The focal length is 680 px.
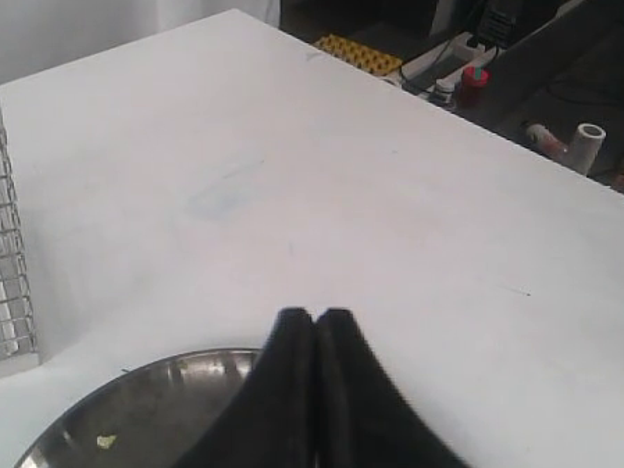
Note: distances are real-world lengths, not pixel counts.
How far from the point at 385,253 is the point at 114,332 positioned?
23.1 centimetres

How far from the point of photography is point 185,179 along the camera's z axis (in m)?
0.629

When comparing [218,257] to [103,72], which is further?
[103,72]

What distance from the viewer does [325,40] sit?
7.848 ft

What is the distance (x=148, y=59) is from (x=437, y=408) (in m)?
0.540

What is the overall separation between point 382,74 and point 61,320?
191.3 cm

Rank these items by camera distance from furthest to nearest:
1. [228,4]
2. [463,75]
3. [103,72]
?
[463,75]
[228,4]
[103,72]

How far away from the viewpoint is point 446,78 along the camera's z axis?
7.370ft

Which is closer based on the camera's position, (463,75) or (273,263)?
(273,263)

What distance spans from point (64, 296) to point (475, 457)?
0.999 ft

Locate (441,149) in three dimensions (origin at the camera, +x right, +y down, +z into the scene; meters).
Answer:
(0.139, -0.091, 0.734)

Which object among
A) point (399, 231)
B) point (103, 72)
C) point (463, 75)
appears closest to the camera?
point (399, 231)

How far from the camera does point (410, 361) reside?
1.646 feet

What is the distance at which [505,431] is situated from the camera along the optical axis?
468mm

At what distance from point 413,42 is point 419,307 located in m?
2.149

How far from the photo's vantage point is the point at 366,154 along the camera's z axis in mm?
704

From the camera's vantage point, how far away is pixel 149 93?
2.427 feet

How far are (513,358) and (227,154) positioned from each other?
325 mm

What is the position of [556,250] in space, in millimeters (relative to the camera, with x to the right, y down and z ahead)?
(220, 14, 625)

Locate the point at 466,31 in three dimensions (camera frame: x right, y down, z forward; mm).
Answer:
(617, -811, 2690)

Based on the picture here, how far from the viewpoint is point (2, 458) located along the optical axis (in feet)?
1.336

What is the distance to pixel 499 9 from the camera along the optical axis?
2.568 meters

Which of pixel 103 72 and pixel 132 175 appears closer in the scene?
pixel 132 175
